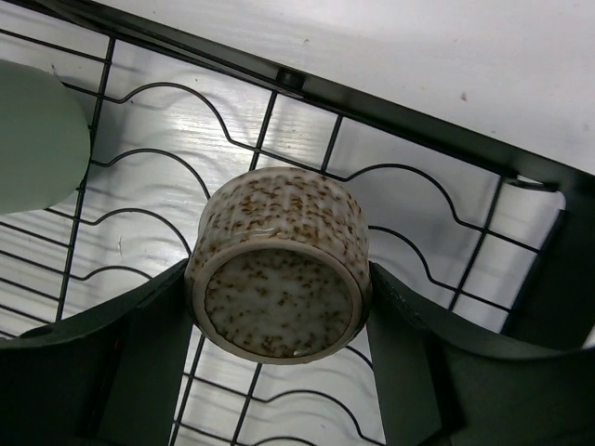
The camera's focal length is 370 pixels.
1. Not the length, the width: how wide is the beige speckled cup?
Approximately 0.058 m
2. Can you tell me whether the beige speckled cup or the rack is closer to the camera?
The beige speckled cup
